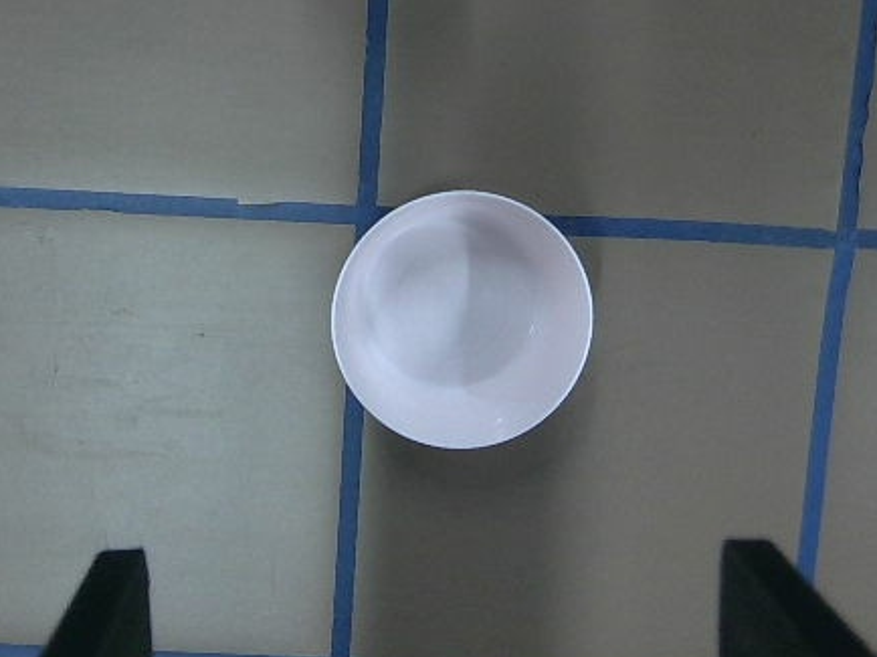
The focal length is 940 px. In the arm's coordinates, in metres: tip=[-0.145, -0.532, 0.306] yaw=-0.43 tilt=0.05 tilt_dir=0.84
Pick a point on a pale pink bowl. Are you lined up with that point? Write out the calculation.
Pale pink bowl: at (459, 318)
Where the gripper would land: (375, 306)
Error right in the picture ~ 0.042 m
Error up in the picture ~ -0.007 m
Picture right, in the arm's axes = (cos(yaw), sin(yaw)) = (cos(-0.43), sin(-0.43)) = (0.909, -0.417)
Picture up, in the arm's axes = (-sin(yaw), cos(yaw)) = (0.417, 0.909)
Move = error right * picture right + error up * picture up = 0.042 * (0.909, -0.417) + (-0.007) * (0.417, 0.909) = (0.035, -0.024) m
New position = tip + move = (-0.145, -0.532) + (0.035, -0.024) = (-0.110, -0.556) m
Length of the move = sqrt(0.035**2 + (-0.024)**2) = 0.042 m
Lined up (within 0.02 m)? 0.042 >= 0.02, so no
